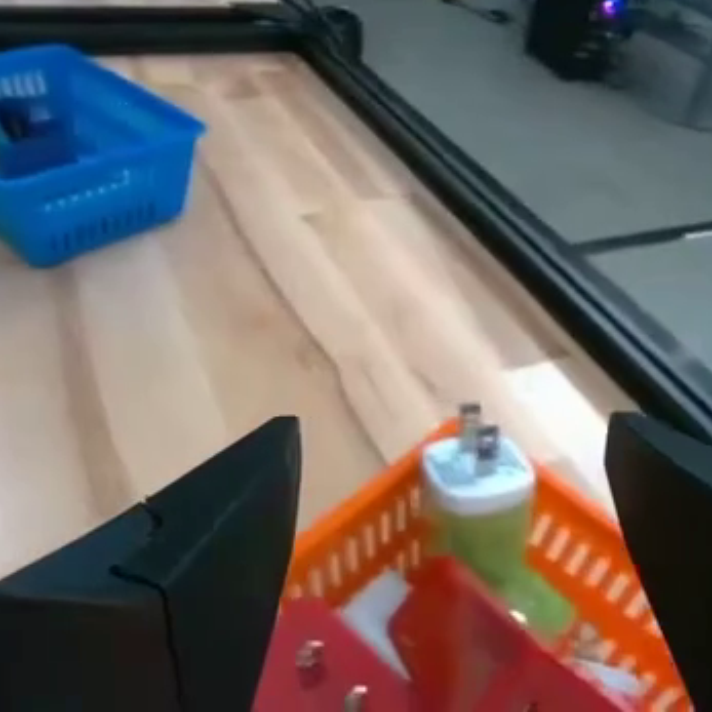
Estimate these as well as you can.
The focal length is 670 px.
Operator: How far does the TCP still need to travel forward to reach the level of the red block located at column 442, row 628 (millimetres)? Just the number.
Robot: 33
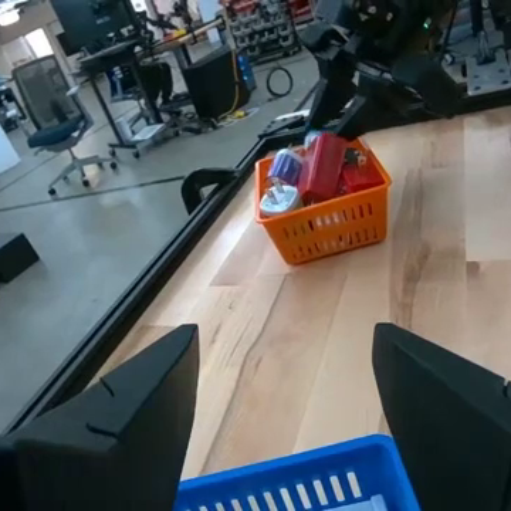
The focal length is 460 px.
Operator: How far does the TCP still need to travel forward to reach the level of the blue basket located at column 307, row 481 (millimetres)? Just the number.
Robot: 48
